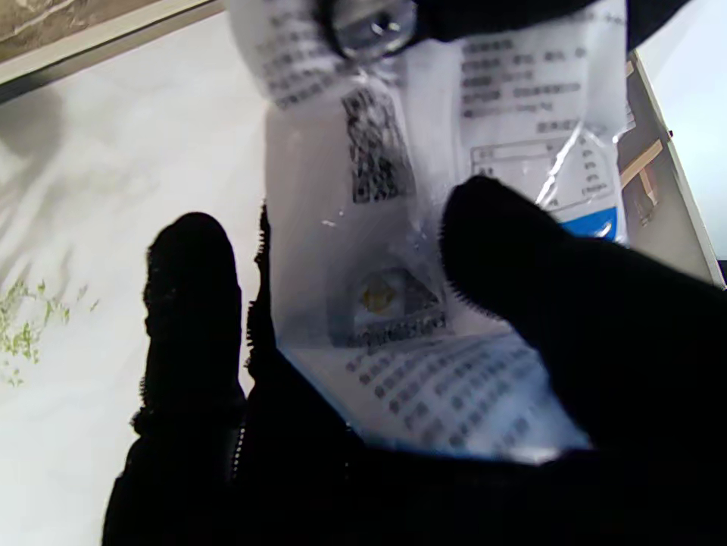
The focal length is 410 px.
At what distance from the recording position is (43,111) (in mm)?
513

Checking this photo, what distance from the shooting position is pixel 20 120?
50.6 centimetres

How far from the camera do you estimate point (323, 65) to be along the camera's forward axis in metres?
0.079

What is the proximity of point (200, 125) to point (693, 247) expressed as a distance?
1.113m

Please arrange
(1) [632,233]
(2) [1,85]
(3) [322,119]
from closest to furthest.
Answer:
1. (3) [322,119]
2. (2) [1,85]
3. (1) [632,233]

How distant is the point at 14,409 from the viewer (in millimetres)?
507

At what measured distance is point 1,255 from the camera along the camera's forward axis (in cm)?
50.1

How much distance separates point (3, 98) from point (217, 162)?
0.233 meters

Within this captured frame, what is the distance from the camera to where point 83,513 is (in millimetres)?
527

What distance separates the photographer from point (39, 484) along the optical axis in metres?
0.512

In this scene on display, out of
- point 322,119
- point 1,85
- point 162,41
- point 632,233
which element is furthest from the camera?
point 632,233

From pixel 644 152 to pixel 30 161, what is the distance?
1.106 m

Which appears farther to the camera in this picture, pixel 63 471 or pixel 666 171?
pixel 666 171

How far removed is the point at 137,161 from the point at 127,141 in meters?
0.027

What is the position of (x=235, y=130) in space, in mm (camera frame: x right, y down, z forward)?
(-178, -199, 591)

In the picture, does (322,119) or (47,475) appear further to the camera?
(47,475)

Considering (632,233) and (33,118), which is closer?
(33,118)

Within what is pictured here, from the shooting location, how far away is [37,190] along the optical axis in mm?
513

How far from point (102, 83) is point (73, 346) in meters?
0.328

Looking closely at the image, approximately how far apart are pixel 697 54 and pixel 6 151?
1210 millimetres

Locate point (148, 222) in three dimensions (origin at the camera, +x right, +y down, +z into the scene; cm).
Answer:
(-27.7, -6.5, 55.7)

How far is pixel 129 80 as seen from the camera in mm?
547

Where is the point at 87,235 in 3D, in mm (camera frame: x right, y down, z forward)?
(-339, -46, 533)
